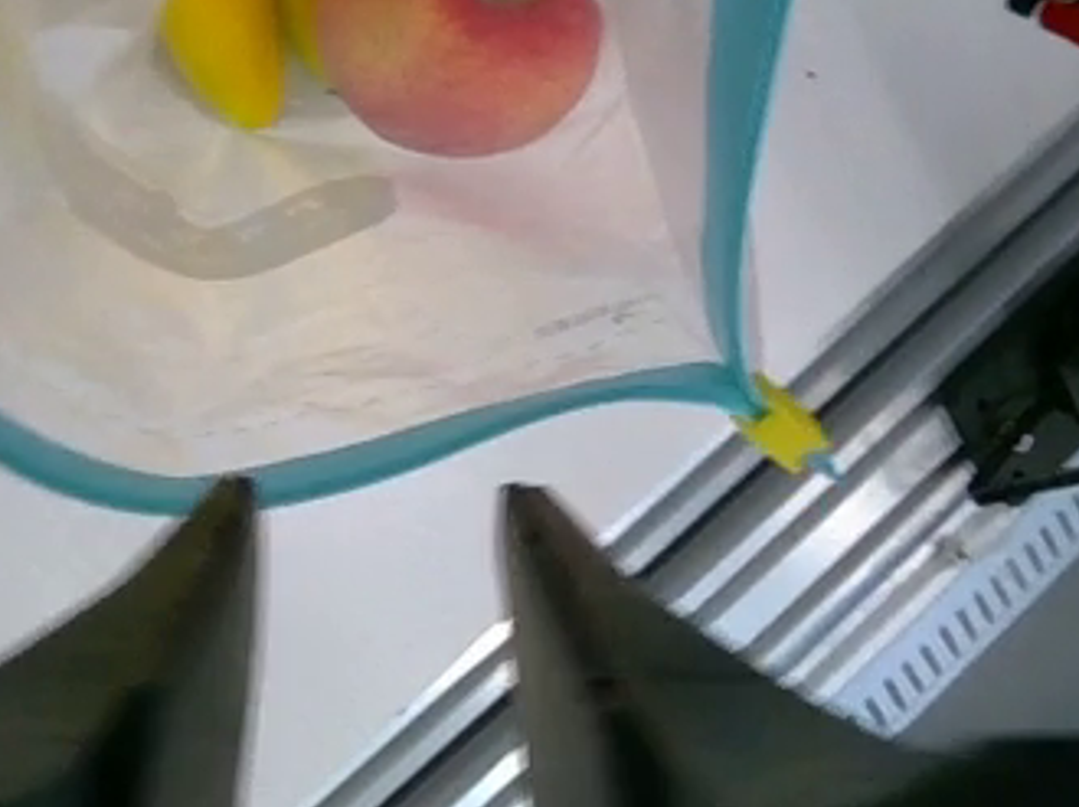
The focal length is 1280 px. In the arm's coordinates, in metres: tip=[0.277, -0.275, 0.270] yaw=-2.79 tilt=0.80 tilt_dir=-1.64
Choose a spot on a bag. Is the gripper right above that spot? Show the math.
Bag: pixel (152, 302)
Spot straight below the gripper: (67, 291)
Error right in the picture ≈ 0.025 m
Error up in the picture ≈ -0.004 m
Picture right, in the arm's axes = (cos(yaw), sin(yaw)) = (cos(-2.79), sin(-2.79)) = (-0.939, -0.344)
Picture up, in the arm's axes = (-sin(yaw), cos(yaw)) = (0.344, -0.939)
Move = error right × picture right + error up × picture up = 0.025 × (-0.939, -0.344) + (-0.004) × (0.344, -0.939) = (-0.025, -0.005) m
Goal = tip + move = (0.277, -0.275) + (-0.025, -0.005) = (0.252, -0.280) m
Length of the move = √((-0.025)² + (-0.005)²) = 0.025 m
Lined up (within 0.02 m)? 0.025 ≥ 0.02, so no
